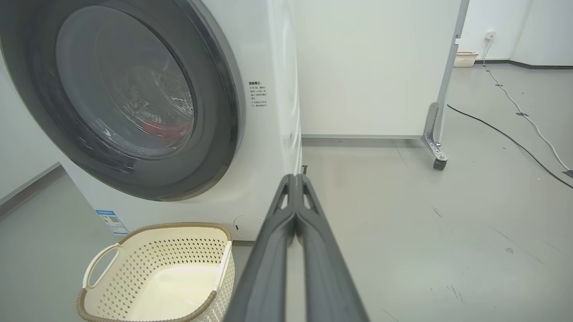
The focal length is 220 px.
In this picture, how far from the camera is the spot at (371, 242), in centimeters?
about 59.8 centimetres
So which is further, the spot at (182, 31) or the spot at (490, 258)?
the spot at (490, 258)
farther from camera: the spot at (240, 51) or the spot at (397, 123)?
the spot at (397, 123)
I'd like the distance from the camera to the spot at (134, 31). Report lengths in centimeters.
about 36.6 centimetres
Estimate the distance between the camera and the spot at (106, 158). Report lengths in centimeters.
about 46.1 centimetres
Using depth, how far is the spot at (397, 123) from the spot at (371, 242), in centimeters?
about 56.1 centimetres
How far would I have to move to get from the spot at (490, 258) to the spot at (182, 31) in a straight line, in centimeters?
about 81.2 centimetres
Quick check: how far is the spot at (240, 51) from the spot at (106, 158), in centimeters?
about 37.4 centimetres
